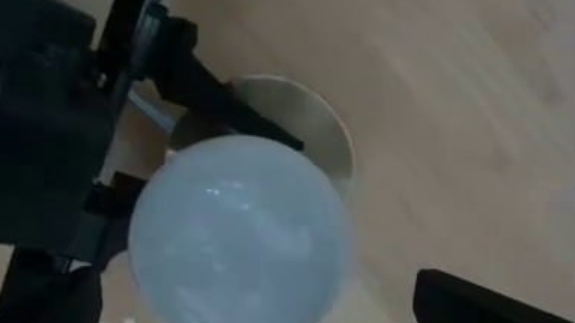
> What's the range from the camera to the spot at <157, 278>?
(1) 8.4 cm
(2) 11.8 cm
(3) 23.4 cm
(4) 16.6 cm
2
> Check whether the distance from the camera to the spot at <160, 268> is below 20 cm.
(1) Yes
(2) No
1
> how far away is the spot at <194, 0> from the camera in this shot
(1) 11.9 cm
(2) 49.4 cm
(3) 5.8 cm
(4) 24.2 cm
4
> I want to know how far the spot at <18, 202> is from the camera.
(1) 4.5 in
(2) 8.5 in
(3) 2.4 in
1
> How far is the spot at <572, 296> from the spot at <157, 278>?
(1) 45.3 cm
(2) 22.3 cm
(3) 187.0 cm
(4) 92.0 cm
2
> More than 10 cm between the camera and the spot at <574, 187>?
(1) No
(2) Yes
2
